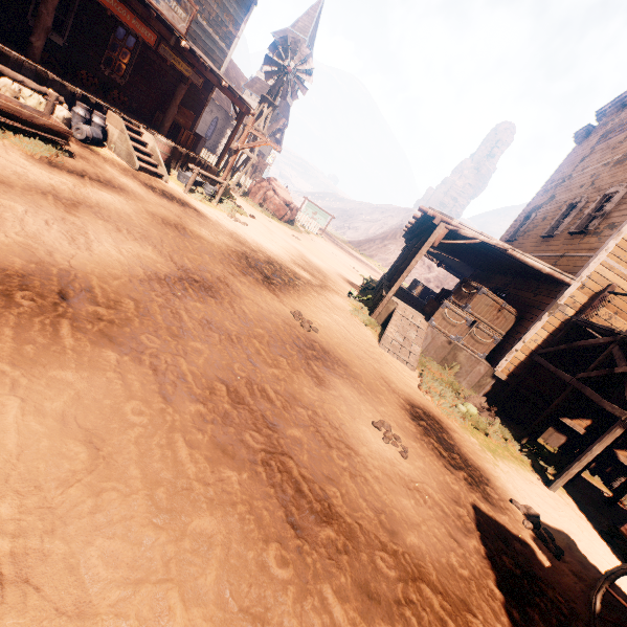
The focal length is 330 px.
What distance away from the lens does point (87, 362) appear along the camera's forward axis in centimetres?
254

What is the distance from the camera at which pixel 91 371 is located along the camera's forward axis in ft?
8.16

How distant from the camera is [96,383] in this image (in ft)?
7.98

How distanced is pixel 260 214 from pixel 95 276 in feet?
52.0

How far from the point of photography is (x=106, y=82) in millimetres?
10905

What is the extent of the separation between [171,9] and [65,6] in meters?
2.87

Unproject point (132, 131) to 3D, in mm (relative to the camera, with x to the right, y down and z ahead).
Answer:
(-5728, -5742, 10581)

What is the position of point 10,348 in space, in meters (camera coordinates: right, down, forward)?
(-2.06, 0.24, 2.24)

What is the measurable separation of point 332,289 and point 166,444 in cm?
961

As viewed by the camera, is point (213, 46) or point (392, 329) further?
point (213, 46)

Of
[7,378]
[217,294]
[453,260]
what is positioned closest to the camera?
[7,378]

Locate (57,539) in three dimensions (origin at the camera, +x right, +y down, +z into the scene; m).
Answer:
(-1.20, 1.06, 1.53)

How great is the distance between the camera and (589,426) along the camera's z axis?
977 centimetres

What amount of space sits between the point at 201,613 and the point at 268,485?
3.19ft

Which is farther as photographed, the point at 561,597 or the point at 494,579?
the point at 561,597

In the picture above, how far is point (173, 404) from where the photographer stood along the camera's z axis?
269cm

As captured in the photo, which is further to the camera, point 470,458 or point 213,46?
point 213,46

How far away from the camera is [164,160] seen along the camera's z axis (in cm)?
1122

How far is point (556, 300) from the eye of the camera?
30.9 feet

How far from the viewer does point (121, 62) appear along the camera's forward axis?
1098cm

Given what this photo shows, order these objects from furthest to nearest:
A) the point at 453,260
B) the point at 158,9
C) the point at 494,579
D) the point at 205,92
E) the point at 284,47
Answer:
the point at 453,260
the point at 284,47
the point at 205,92
the point at 158,9
the point at 494,579

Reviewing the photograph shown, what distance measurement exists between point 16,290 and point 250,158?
64.5 ft

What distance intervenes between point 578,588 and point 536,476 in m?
3.14
